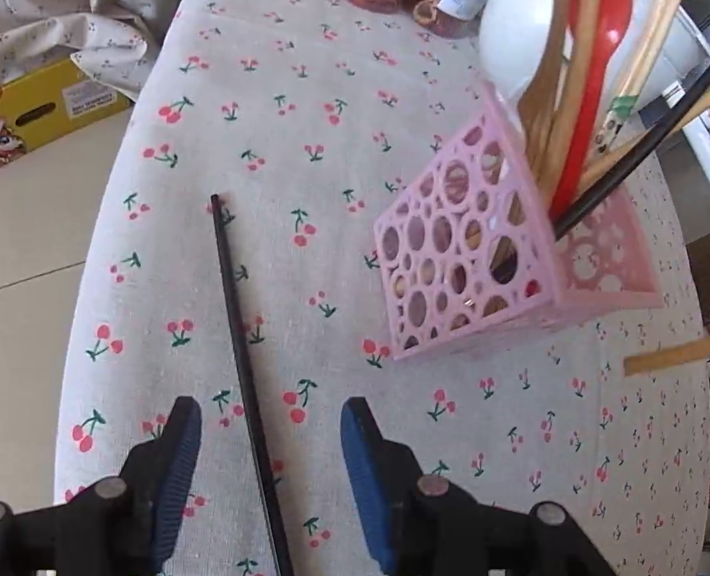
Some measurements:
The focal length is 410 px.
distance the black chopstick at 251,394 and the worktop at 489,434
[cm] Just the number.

12.2

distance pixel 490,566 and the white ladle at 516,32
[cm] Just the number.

12.7

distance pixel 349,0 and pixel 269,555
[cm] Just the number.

35.0

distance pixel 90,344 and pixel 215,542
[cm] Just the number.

9.1

